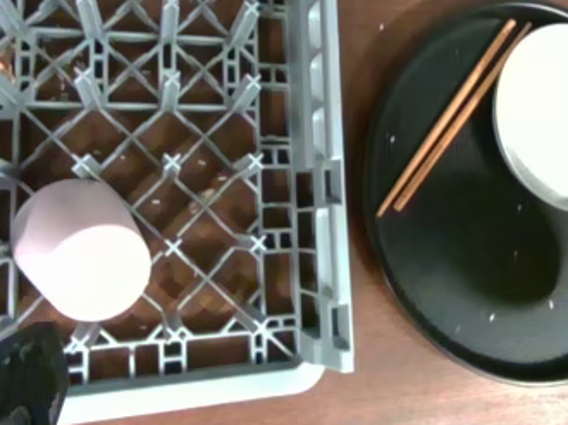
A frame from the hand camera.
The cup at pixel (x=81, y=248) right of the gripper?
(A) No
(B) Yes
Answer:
A
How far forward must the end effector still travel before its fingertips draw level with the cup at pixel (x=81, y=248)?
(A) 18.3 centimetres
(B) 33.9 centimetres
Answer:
A
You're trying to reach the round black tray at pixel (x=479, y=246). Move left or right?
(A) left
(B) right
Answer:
B
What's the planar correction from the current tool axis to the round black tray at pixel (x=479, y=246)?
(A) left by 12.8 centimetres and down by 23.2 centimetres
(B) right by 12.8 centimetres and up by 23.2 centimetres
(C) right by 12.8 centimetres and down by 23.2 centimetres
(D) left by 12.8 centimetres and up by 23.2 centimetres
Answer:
C
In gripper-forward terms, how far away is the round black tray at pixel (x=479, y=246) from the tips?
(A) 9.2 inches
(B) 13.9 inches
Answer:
B
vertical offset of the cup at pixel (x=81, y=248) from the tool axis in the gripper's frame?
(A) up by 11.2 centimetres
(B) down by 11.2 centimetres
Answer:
B
